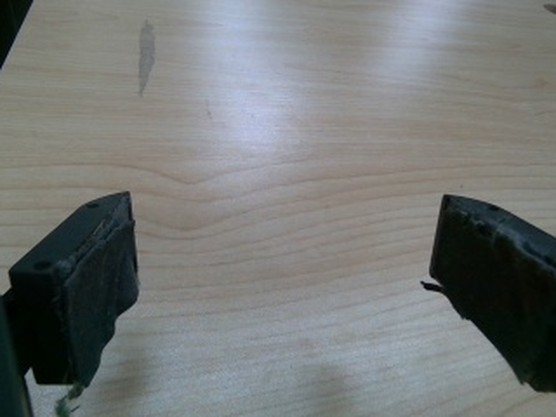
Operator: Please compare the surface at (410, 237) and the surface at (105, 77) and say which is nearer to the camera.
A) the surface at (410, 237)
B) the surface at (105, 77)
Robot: A) the surface at (410, 237)
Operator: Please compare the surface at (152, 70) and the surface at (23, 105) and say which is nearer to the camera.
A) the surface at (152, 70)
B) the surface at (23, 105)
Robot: B) the surface at (23, 105)
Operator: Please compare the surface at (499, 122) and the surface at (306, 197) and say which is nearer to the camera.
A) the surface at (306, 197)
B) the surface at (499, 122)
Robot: A) the surface at (306, 197)
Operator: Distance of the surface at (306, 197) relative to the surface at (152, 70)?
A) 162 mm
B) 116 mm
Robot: B) 116 mm
